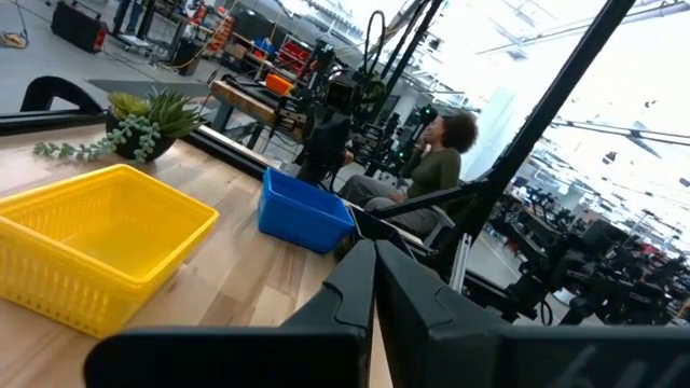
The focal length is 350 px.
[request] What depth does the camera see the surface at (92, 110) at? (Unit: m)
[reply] 0.553
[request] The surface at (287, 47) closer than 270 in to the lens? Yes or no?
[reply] Yes
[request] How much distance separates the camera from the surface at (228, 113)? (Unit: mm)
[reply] 1781
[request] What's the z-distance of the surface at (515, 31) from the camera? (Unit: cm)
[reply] 411.8
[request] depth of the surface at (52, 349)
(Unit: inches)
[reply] 9.4
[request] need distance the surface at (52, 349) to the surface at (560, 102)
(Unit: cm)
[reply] 84.2
